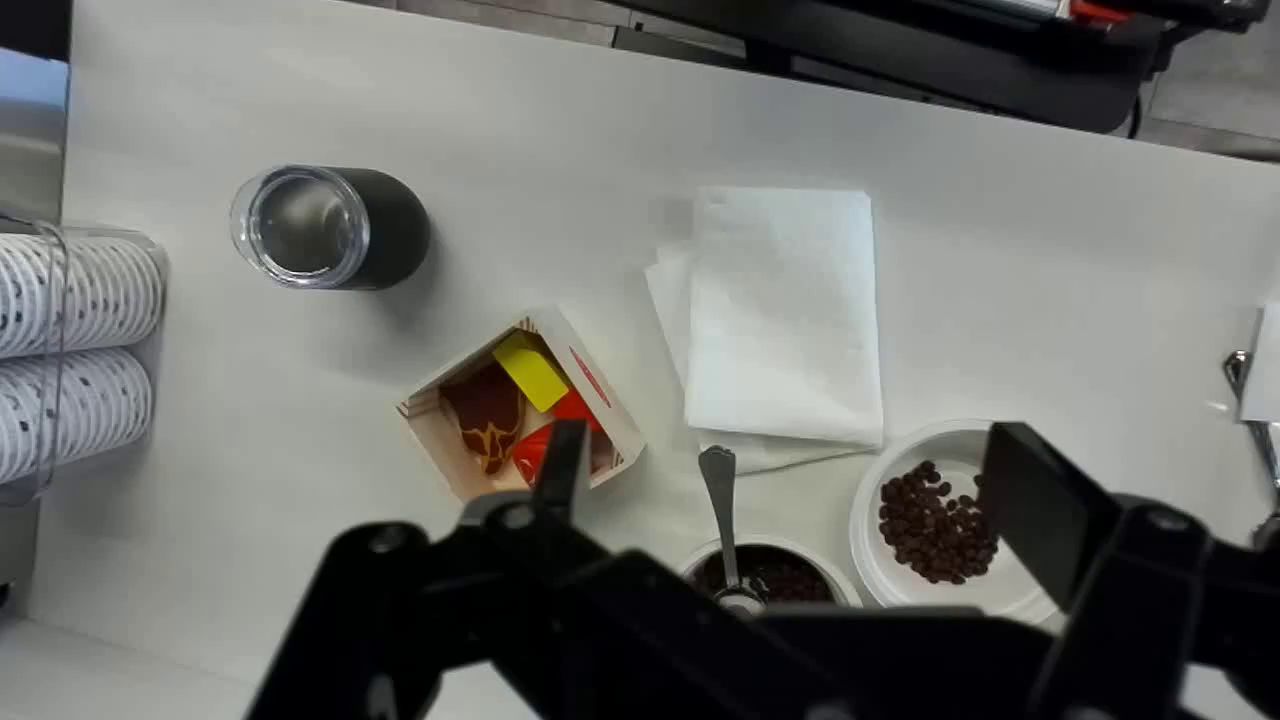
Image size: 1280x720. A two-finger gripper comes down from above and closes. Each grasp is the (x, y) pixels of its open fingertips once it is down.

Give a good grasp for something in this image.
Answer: [[328, 162], [331, 293]]

